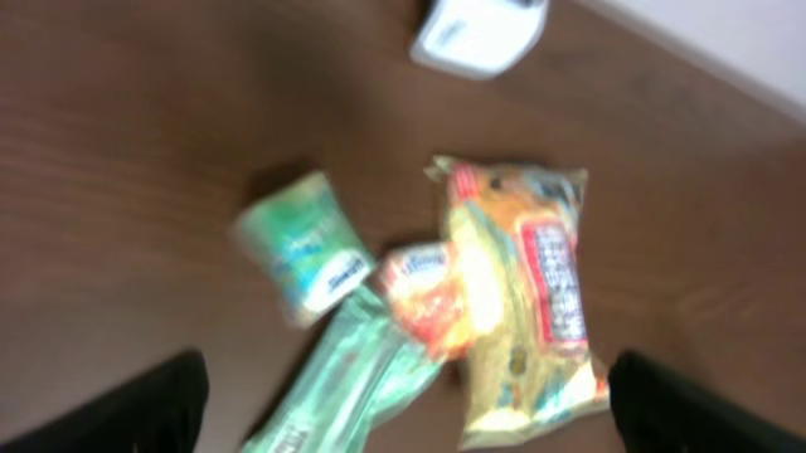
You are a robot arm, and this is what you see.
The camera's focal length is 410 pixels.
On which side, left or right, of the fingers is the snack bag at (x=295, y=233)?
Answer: Looks like left.
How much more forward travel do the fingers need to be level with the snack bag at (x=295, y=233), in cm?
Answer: 13.5 cm forward.
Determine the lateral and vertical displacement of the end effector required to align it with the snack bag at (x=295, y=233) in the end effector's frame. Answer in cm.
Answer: Go 6.2 cm left and 3.2 cm down.
